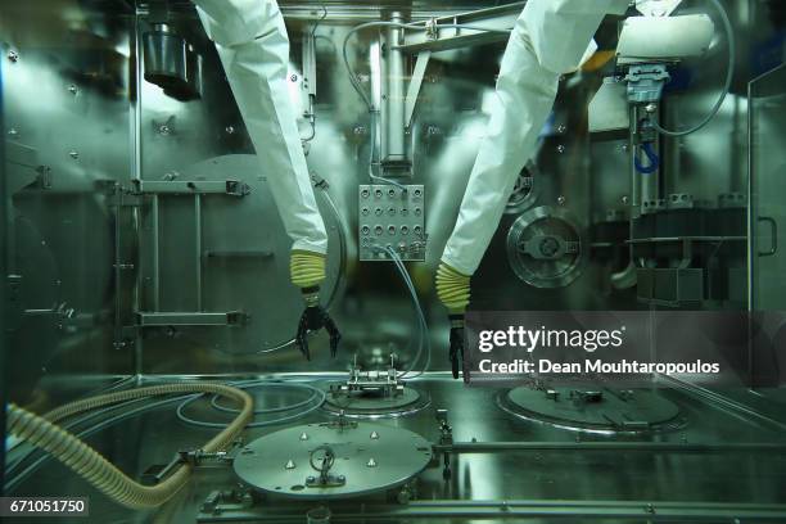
Query: Please tell me the depth of the white cylindrical component at (664, 37) as seen from the camera. Measure in m. Just the number.
Result: 1.99
Query: Please tell me the depth of the yellow and black striped joint at (452, 289) as seen from the camera. Measure in m. Just the number.
Result: 1.89
Query: Please tell me the depth of the metal pipe at (393, 98) as seen from the camera. Measure in m. Just the number.
Result: 2.36
Query: Please tell me the depth of the circular metal lid at (337, 448) as seen from the camera. Measure in m. Just the number.
Result: 1.50
Query: Please tell me the depth of the spot at (421, 59) as seen from the camera. Measure in m. Just the number.
Result: 2.37
Query: Please tell me the depth of the spot at (245, 9) as seen from the camera. Measure in m. Just the number.
Result: 1.54
Query: please estimate depth for the spot at (707, 391)
Measure in m. Just the number.
Result: 2.10
